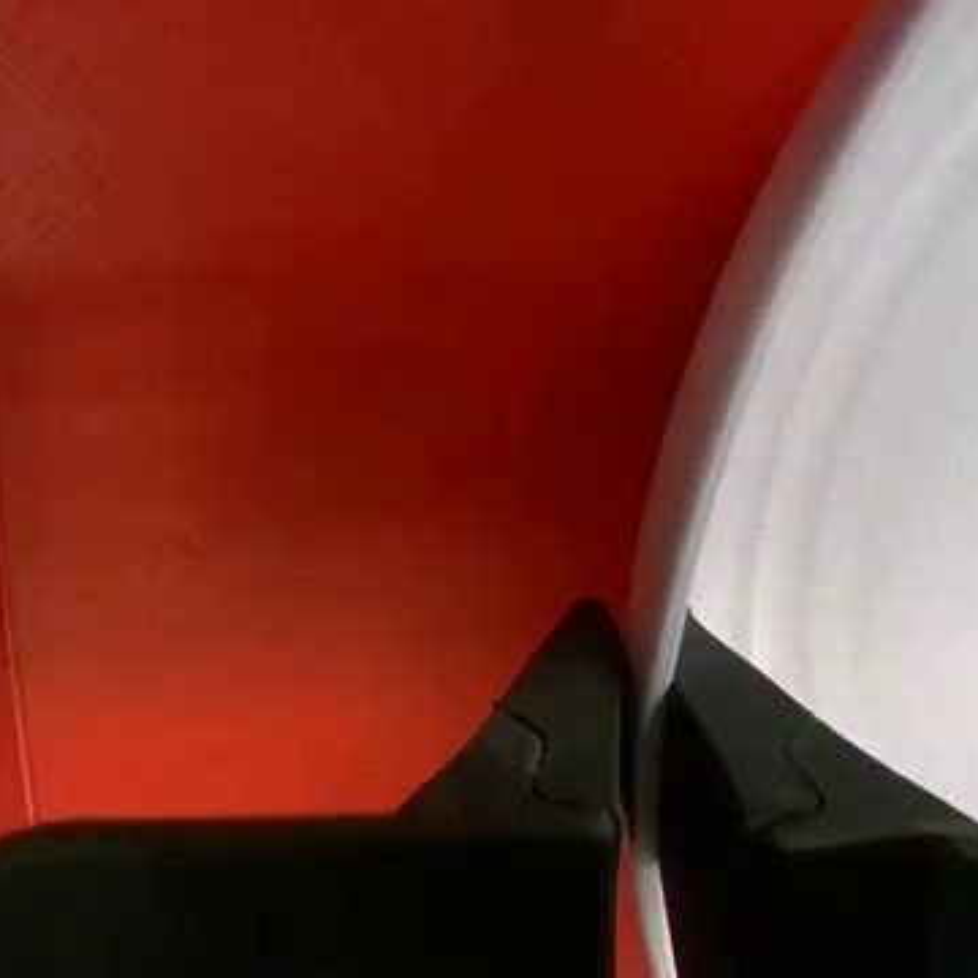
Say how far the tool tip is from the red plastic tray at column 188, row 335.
~68 millimeters

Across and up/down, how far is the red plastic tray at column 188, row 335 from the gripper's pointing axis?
56 millimeters to the left / 37 millimeters up

